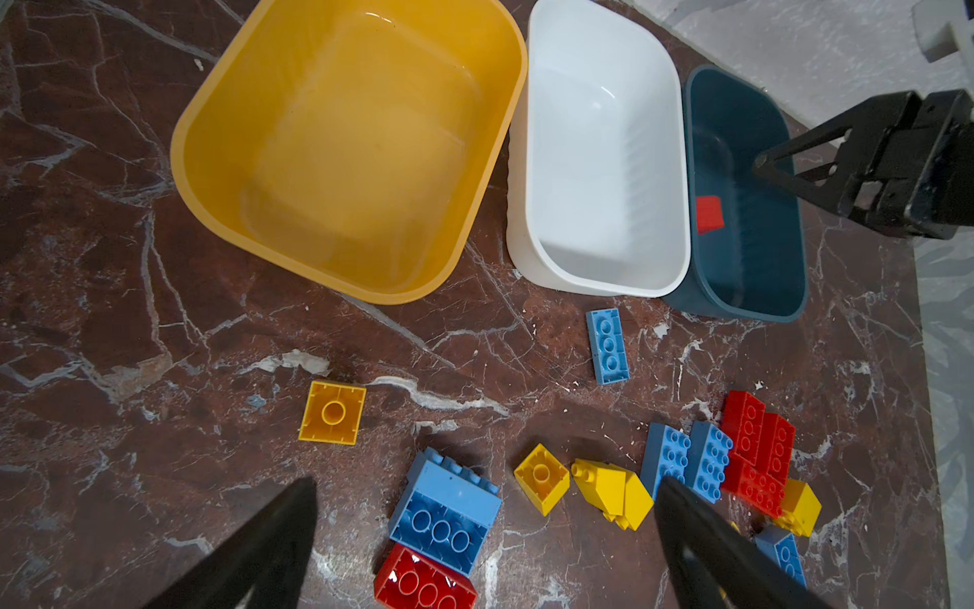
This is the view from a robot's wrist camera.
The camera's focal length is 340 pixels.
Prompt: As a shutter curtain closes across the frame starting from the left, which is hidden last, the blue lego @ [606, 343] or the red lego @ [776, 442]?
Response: the red lego

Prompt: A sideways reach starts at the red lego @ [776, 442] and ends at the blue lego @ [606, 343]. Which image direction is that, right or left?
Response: left

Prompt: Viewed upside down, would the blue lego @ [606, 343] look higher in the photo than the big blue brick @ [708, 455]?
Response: no

